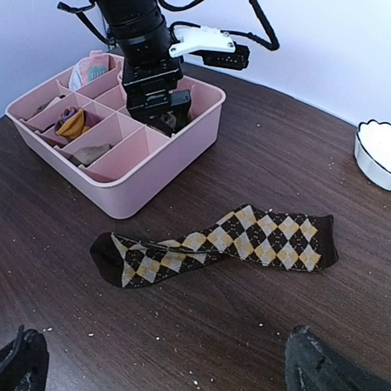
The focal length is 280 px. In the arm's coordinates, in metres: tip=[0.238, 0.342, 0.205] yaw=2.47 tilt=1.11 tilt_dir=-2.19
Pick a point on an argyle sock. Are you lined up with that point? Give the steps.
Argyle sock: pixel (214, 246)
Going straight down, the gripper lands at: (184, 377)
Error right in the picture: about 0.039 m
Error up in the picture: about 0.136 m
Picture right, in the arm's axes = (cos(yaw), sin(yaw)) = (cos(2.47), sin(2.47)) = (-0.783, 0.622)
Picture up, in the arm's axes = (-sin(yaw), cos(yaw)) = (-0.622, -0.783)
Move = error right * picture right + error up * picture up = 0.039 * (-0.783, 0.622) + 0.136 * (-0.622, -0.783) = (-0.115, -0.082) m
New position = tip + move = (0.238, 0.342) + (-0.115, -0.082) = (0.123, 0.260) m
Length of the move = sqrt((-0.115)^2 + (-0.082)^2) = 0.141 m
Lined up (within 0.02 m)? 0.141 >= 0.02, so no
